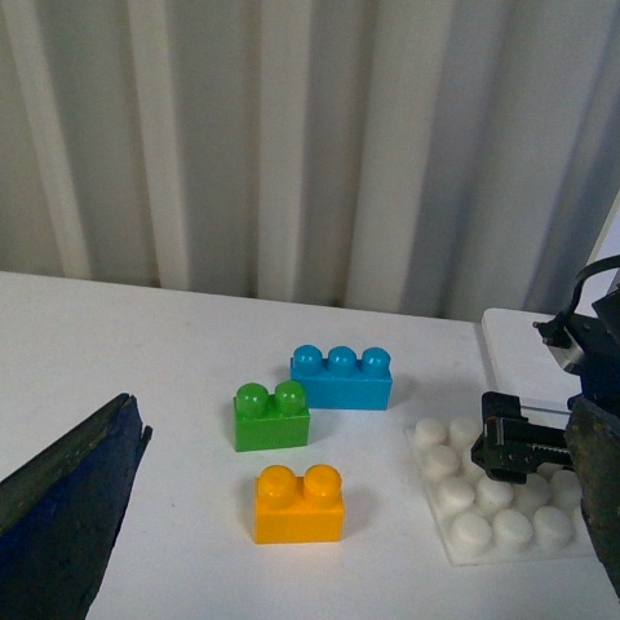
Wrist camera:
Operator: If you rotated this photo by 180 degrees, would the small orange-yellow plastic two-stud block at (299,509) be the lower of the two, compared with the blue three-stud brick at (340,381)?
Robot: no
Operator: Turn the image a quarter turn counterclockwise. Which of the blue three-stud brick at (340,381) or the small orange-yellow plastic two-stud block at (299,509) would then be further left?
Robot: the blue three-stud brick
